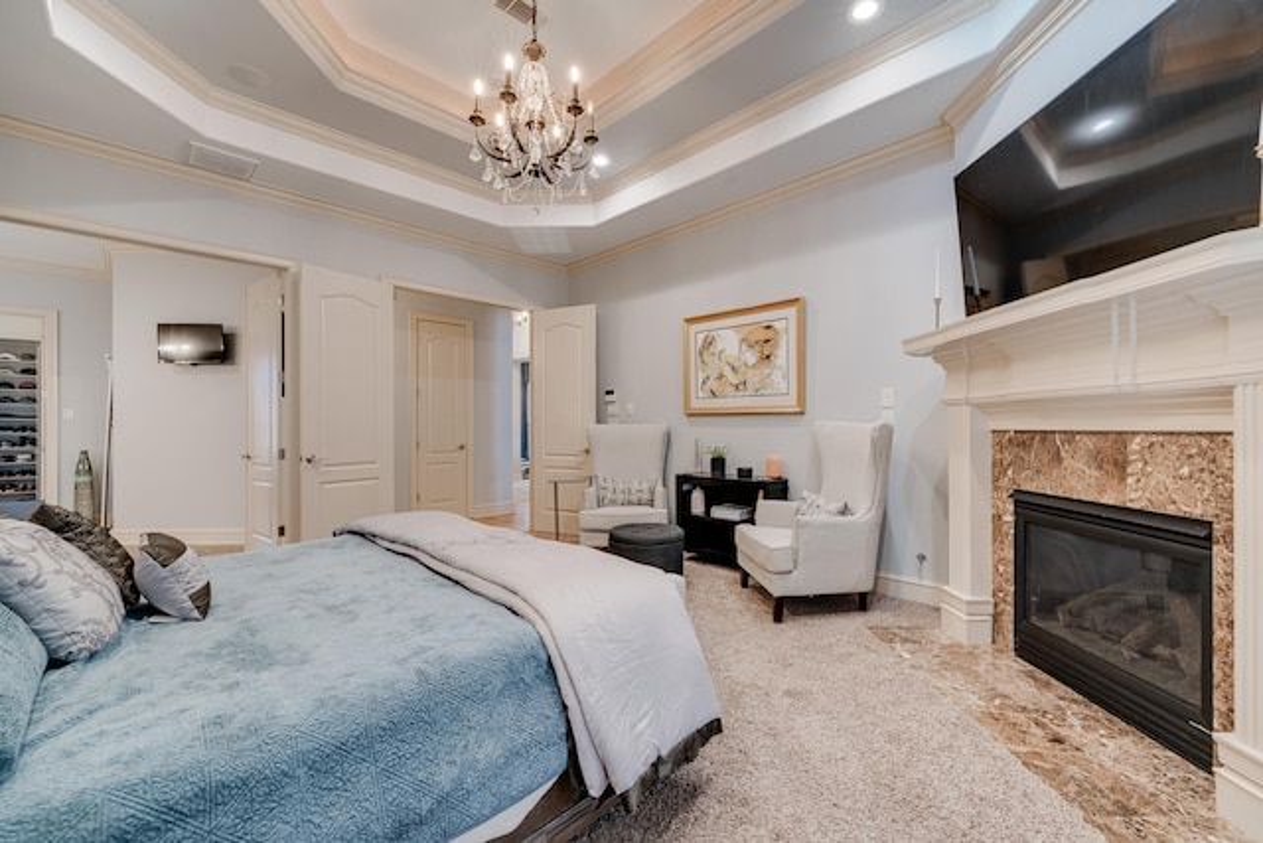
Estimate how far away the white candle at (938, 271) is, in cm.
297.7
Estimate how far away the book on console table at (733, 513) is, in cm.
384.5
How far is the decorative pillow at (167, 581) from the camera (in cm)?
139.8
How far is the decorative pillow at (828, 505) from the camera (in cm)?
314.1
